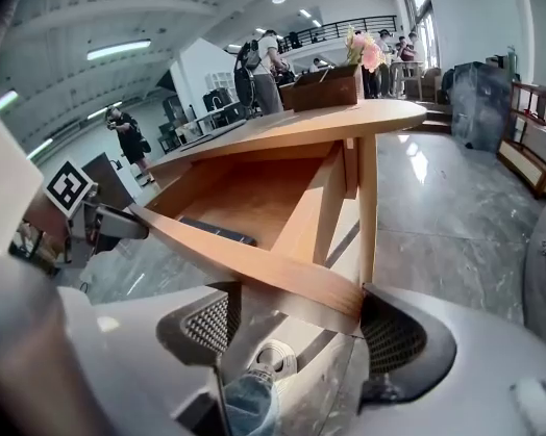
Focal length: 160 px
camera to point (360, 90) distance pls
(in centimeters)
Estimated at 31.2cm.

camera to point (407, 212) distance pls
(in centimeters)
Estimated at 52.1cm.

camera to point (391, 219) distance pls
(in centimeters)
Estimated at 53.5cm.

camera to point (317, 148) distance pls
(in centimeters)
Estimated at 29.9cm.

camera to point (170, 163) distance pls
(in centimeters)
Estimated at 36.0cm.

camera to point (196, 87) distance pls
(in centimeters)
Estimated at 327.3cm.

